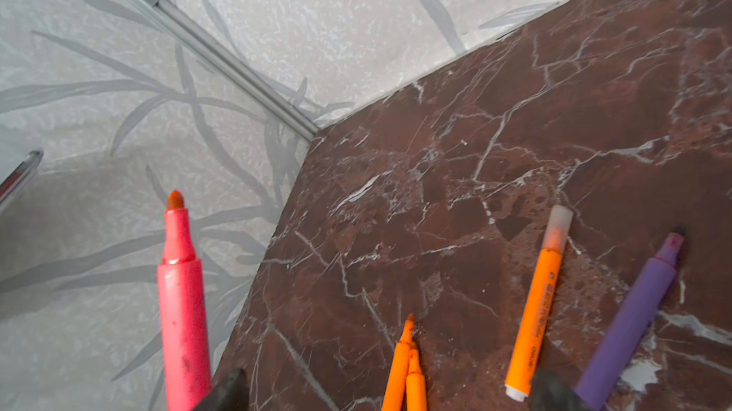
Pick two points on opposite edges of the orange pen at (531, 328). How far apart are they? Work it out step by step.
Actual size ≈ 13.4 cm
Endpoints: (514, 399), (561, 206)
Size in the image = √((561 − 514)² + (399 − 206)²) = 199 px
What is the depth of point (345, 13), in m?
0.54
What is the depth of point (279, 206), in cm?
72.1
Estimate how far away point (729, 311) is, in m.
0.18
